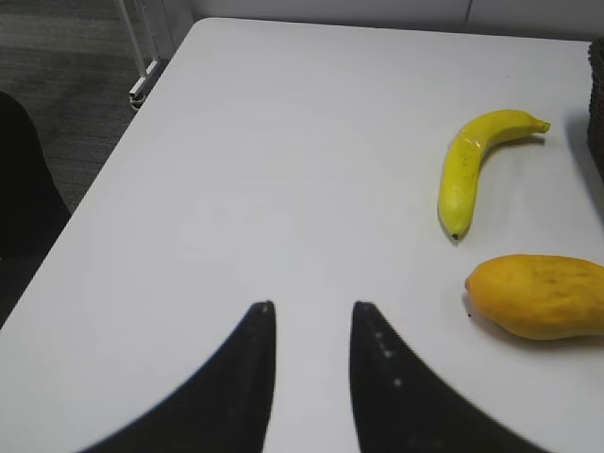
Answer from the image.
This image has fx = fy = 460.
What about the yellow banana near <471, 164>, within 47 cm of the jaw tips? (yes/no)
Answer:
yes
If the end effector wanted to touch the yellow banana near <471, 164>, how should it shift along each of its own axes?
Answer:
Shift 5.5 in right, 1.2 in down and 11.3 in forward.
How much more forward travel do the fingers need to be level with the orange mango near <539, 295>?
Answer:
That'd be 6.3 in.
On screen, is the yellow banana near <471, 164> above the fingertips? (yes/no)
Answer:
Yes.
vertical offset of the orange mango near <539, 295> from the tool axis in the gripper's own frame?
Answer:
The up/down move of the end effector in its own frame that lines it up with the orange mango near <539, 295> is 3.2 in down.
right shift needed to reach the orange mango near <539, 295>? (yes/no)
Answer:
yes
